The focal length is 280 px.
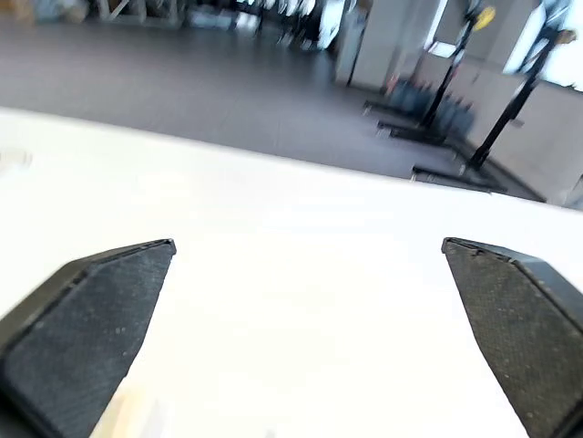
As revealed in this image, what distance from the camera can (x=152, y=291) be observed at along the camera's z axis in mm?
84

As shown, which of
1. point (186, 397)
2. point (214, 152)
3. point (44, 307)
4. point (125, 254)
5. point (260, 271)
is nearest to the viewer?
point (44, 307)

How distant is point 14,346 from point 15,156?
41.0 centimetres

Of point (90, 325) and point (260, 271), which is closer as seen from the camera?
point (90, 325)

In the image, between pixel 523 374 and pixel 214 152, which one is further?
pixel 214 152

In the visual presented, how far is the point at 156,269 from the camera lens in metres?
0.087

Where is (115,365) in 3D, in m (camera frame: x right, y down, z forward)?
(-0.047, 0.033, 0.068)

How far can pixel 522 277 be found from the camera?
0.212 feet

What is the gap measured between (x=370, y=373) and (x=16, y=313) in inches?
8.34

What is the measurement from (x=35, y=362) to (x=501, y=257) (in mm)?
102

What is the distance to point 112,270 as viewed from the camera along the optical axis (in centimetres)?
6.8

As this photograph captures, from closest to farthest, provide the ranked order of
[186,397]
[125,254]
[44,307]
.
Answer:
1. [44,307]
2. [125,254]
3. [186,397]

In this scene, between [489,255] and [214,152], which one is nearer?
[489,255]

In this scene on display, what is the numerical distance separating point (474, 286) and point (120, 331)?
3.87 inches

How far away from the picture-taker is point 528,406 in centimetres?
6.1

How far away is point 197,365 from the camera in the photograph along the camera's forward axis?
0.189 metres

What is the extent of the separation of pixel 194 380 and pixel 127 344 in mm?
130

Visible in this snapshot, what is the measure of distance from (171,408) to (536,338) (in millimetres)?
187

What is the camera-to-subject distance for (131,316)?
7.5cm

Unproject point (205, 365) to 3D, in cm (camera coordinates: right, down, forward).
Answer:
(-6.7, 9.1, 19.0)

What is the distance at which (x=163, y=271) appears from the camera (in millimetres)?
91

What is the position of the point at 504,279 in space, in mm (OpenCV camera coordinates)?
(51, 12, 70)

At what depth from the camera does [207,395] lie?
176 mm
